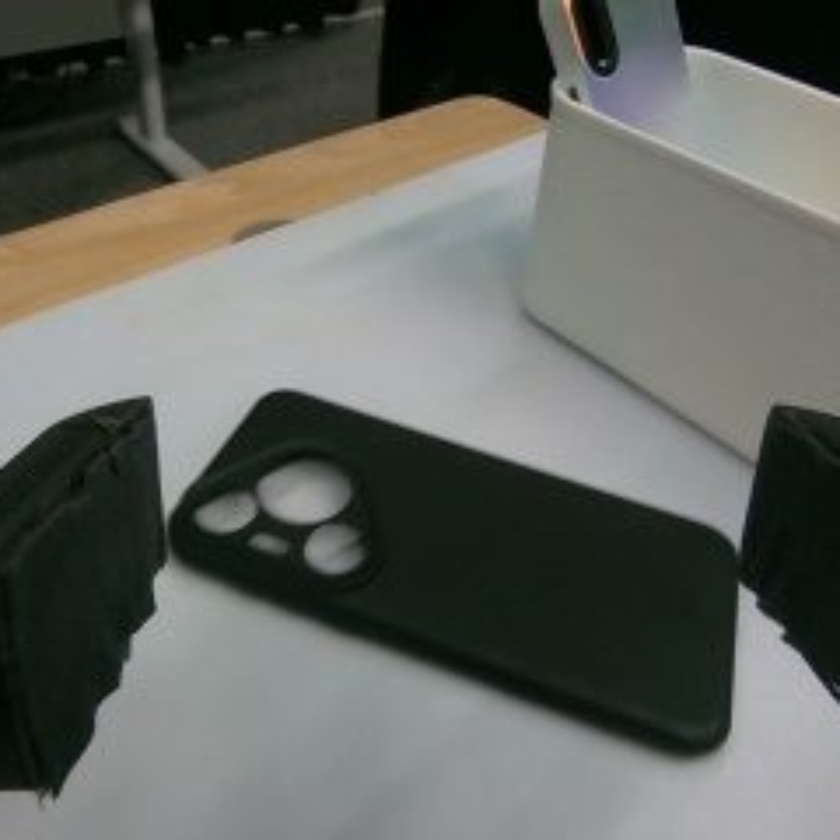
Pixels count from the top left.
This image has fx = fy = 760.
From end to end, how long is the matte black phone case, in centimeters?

roughly 16.1 cm

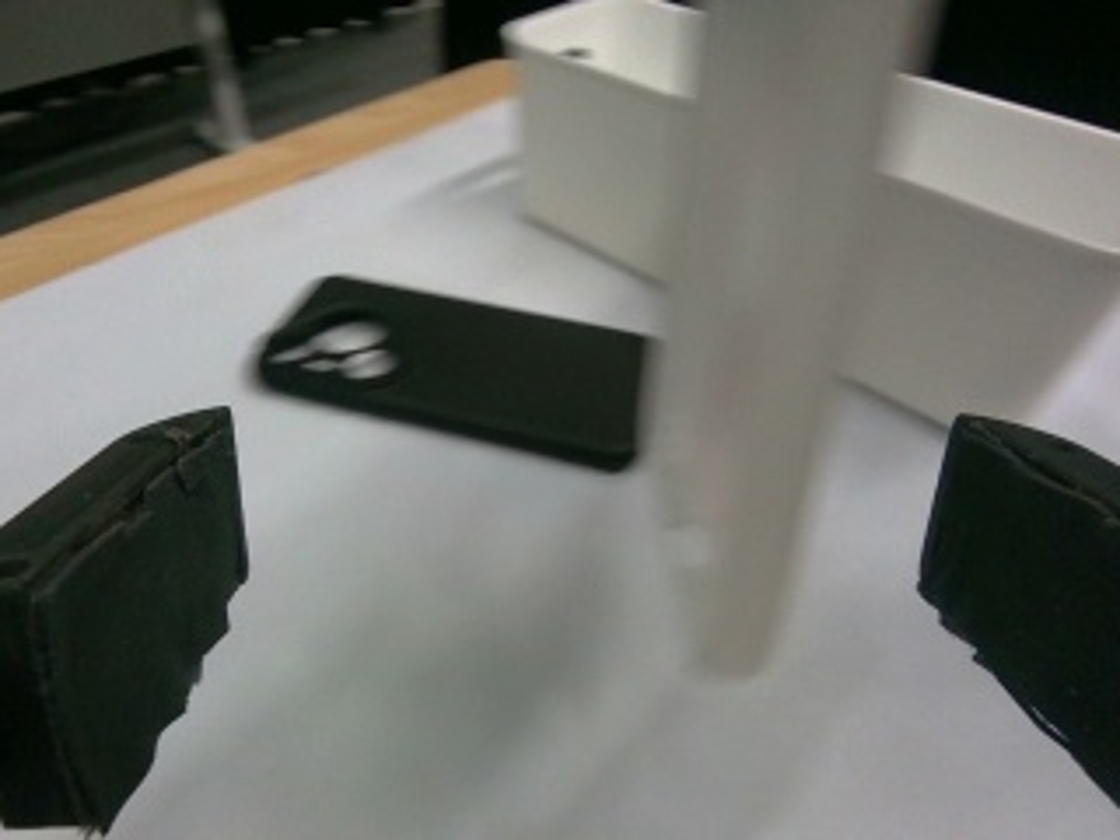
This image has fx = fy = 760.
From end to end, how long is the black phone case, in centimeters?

roughly 15.4 cm

